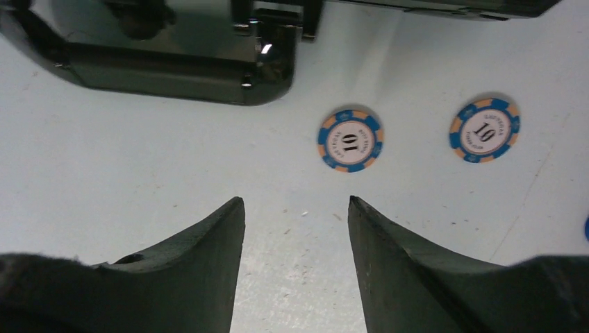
- the case handle @ [173, 66] camera depth (millimetres): 148
- viewer distance to point [308, 313] (millimetres): 247
- camera-to-point [411, 98] distance (millimetres): 172
